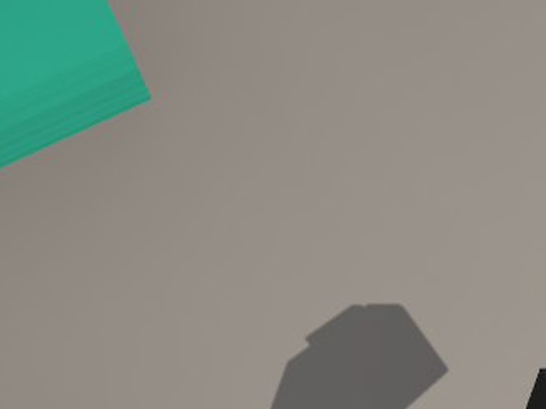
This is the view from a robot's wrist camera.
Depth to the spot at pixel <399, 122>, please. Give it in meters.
0.169 m
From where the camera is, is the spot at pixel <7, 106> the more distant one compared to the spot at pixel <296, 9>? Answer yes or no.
No
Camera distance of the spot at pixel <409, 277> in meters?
0.161 m
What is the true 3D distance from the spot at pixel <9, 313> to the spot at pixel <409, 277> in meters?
0.090 m
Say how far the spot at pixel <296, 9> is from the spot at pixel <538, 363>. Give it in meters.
0.098 m
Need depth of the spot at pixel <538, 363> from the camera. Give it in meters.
0.158 m
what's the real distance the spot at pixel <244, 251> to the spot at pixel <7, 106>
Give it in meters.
0.058 m
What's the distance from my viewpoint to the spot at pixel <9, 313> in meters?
0.159 m
